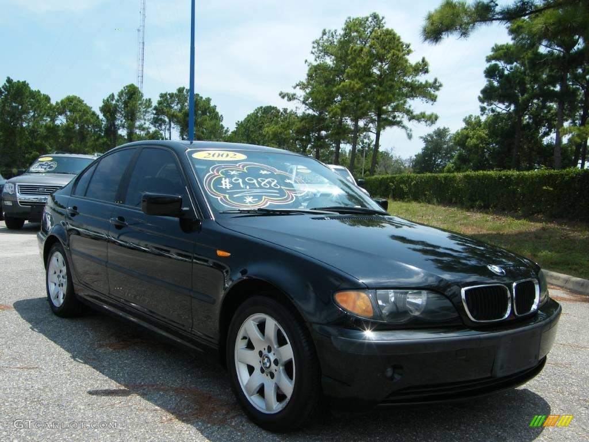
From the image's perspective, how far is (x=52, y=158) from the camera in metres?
13.6

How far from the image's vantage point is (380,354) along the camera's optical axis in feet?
7.68

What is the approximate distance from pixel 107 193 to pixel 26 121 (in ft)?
197

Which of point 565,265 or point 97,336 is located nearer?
point 97,336

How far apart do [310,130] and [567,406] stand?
3541cm

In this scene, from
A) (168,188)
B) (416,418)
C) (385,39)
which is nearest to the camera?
(416,418)

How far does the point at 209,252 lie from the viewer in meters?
3.13

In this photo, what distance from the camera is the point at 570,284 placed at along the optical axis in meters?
7.80

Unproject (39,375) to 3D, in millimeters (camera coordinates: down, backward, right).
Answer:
(1002, -3471, -1652)

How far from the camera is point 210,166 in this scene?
3.73 m

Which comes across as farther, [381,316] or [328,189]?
[328,189]

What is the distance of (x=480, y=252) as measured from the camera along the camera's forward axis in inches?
123

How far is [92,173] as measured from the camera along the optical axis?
4879mm

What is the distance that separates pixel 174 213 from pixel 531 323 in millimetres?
2136

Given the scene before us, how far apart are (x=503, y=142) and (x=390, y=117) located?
1015 inches

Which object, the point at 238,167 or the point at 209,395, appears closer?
the point at 209,395

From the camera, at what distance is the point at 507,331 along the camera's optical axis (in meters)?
2.58

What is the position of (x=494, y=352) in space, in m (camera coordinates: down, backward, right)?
(0.62, -2.52, 0.94)

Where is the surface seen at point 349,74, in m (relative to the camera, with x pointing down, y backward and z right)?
(-7.98, -29.14, 2.99)

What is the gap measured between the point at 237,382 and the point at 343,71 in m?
34.5

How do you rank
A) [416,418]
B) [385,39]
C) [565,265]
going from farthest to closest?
[385,39] > [565,265] > [416,418]

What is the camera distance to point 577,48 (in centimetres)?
1357

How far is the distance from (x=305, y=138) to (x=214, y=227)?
1446 inches
